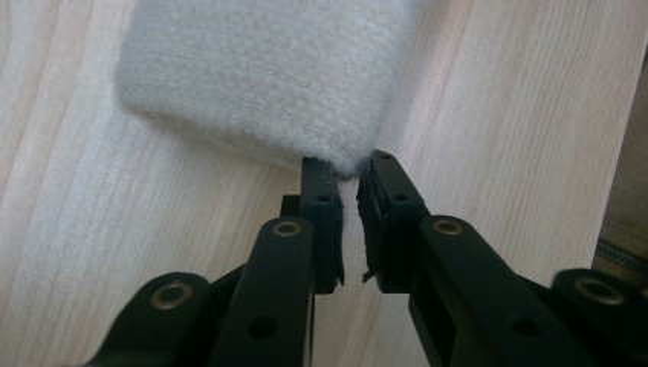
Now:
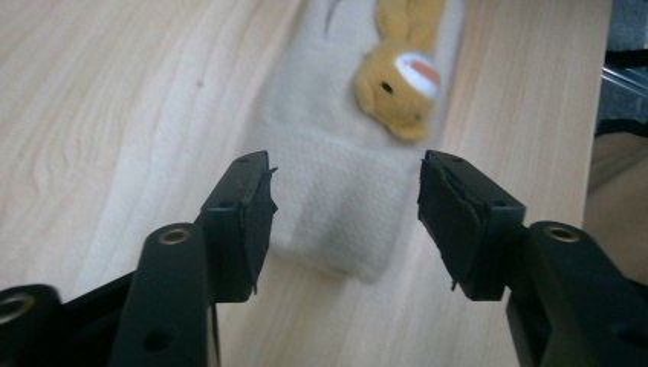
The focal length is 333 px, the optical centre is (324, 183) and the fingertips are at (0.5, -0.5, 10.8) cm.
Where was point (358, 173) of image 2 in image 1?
[327, 2]
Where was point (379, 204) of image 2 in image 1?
[361, 53]
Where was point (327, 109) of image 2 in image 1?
out of view
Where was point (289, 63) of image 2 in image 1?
out of view
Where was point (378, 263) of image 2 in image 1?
[357, 148]
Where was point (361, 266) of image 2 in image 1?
[331, 152]
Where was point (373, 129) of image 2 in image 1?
out of view
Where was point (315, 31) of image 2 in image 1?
out of view
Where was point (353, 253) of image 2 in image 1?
[319, 130]
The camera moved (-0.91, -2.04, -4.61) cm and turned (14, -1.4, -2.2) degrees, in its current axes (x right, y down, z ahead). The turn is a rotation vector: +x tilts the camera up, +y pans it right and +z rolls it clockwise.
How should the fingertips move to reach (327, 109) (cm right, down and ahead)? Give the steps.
Match in image 1: out of view, so can't triangulate
Depth ≈ 16.2 cm
Right of the camera = (x - centre x) × depth / focal length = (327 - 324) × 16.2 / 333 = 0.1 cm
Down from the camera = (y - centre y) × depth / focal length = (109 - 183) × 16.2 / 333 = -3.6 cm
From the fingertips = (right, down, depth) - fingertips = (0.1, -3.6, 16.2) - (0.5, -0.5, 10.8) = (-0.4, -3.1, 5.4) cm
If I closed now, would that point be between the fingertips? no
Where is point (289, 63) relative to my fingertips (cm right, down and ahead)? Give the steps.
Match in image 1: out of view, so can't triangulate
Depth ≈ 17.6 cm
Right of the camera = (x - centre x) × depth / focal length = (289 - 324) × 17.6 / 333 = -1.8 cm
Down from the camera = (y - centre y) × depth / focal length = (63 - 183) × 17.6 / 333 = -6.3 cm
From the fingertips = (right, down, depth) - fingertips = (-1.8, -6.3, 17.6) - (0.5, -0.5, 10.8) = (-2.3, -5.8, 6.8) cm
If I closed now, would that point be between the fingertips? no
